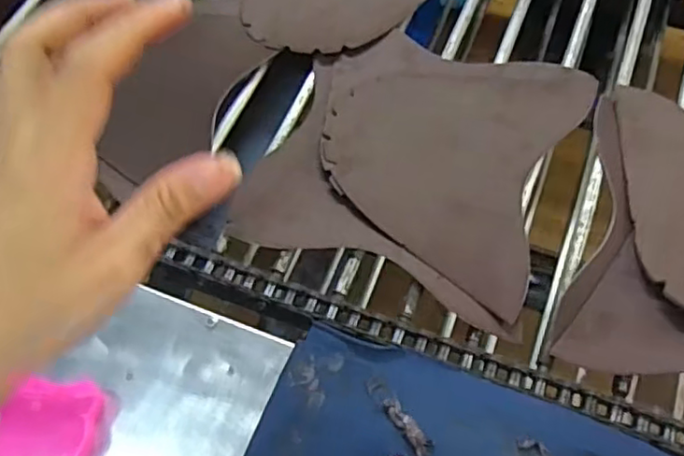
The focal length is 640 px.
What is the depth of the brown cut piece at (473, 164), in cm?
59.3
